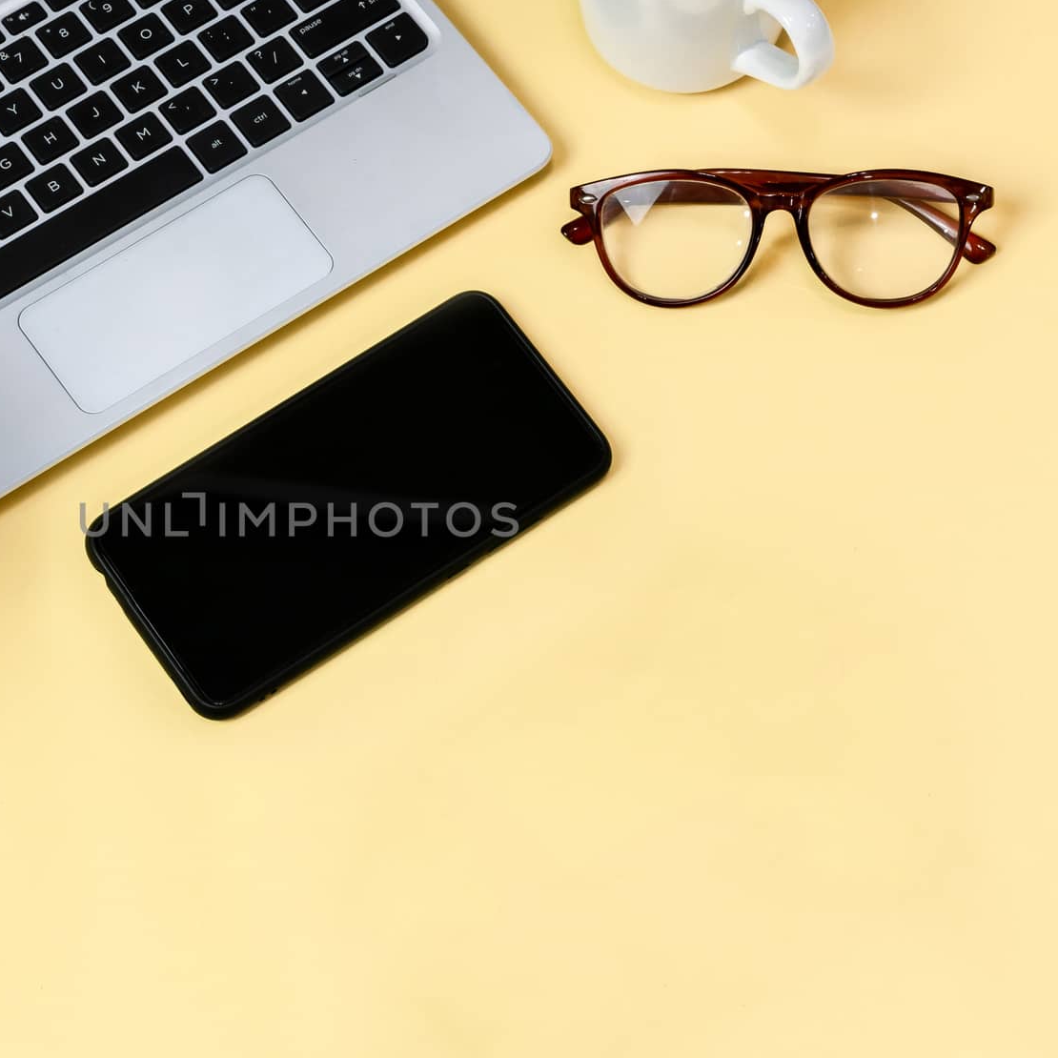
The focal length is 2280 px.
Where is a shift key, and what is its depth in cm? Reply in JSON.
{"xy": [345, 20], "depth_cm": 80.3}
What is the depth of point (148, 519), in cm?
76.3
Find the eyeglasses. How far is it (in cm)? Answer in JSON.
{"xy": [826, 212], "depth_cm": 78.5}
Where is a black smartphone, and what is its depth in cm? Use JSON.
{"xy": [345, 503], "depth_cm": 75.9}
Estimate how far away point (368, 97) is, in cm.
79.8
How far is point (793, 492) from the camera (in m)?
0.76
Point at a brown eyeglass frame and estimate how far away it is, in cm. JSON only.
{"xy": [799, 206], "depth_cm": 77.6}
